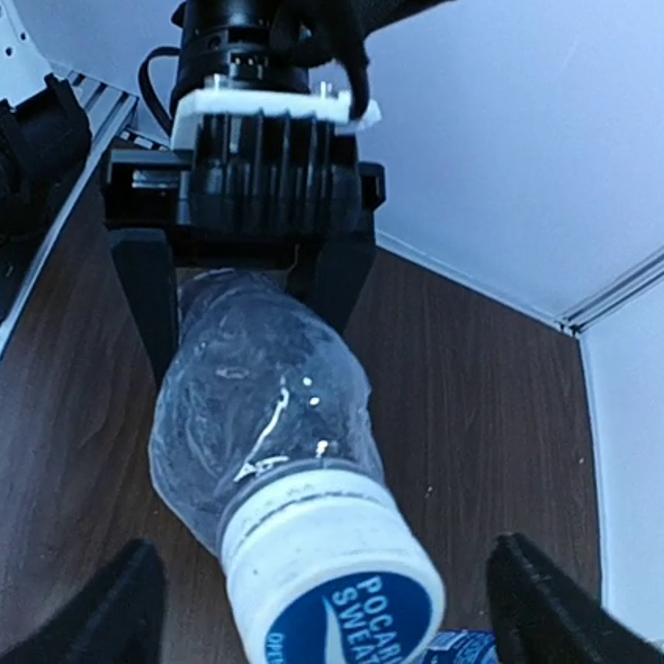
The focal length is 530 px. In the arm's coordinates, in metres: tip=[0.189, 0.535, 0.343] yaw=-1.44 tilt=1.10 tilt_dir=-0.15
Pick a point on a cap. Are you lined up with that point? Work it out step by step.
Cap: pixel (334, 584)
Going straight down, the gripper lands at: (327, 569)
Offset right in the picture: about -0.014 m
Offset up in the picture: about -0.005 m
Picture right, in the arm's axes = (cos(yaw), sin(yaw)) = (cos(-1.44), sin(-1.44)) = (0.130, -0.991)
Picture up, in the arm's axes = (-sin(yaw), cos(yaw)) = (0.991, 0.130)
Move = offset right * picture right + offset up * picture up = -0.014 * (0.130, -0.991) + (-0.005) * (0.991, 0.130) = (-0.007, 0.013) m
Target = tip + move = (0.189, 0.535) + (-0.007, 0.013) = (0.182, 0.548) m
Distance to move = sqrt((-0.007)^2 + 0.013^2) = 0.015 m
Lined up (within 0.02 m)? 0.015 < 0.02, so yes
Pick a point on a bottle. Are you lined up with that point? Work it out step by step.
Bottle: pixel (260, 448)
Going straight down, the gripper lands at: (327, 569)
Offset right in the picture: about -0.016 m
Offset up in the picture: about 0.022 m
Picture right, in the arm's axes = (cos(yaw), sin(yaw)) = (cos(-1.44), sin(-1.44)) = (0.130, -0.991)
Picture up, in the arm's axes = (-sin(yaw), cos(yaw)) = (0.991, 0.130)
Move = offset right * picture right + offset up * picture up = -0.016 * (0.130, -0.991) + 0.022 * (0.991, 0.130) = (0.020, 0.019) m
Target = tip + move = (0.189, 0.535) + (0.020, 0.019) = (0.209, 0.554) m
Distance to move = sqrt(0.020^2 + 0.019^2) = 0.028 m
Lined up (within 0.02 m)? 0.028 >= 0.02, so no
